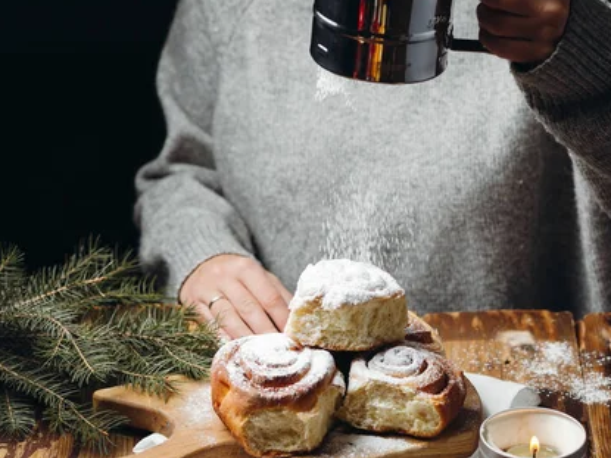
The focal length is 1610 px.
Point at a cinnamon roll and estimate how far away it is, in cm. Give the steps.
Position in the image: (276, 393)
Endpoints: (212, 364), (332, 420)
Span in pixels = sqrt((332 - 212)^2 + (420 - 364)^2) = 132 px
Actual span ≈ 9.3 cm
Depth = focal length * actual span / span in pixels = 1610 * 9.3 / 132 = 113.4 cm
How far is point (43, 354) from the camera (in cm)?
126.6
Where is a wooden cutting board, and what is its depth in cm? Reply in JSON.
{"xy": [225, 452], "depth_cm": 115.6}
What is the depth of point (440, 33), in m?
1.10
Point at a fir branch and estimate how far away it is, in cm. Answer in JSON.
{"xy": [52, 398], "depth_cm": 122.6}
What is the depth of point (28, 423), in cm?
122.0
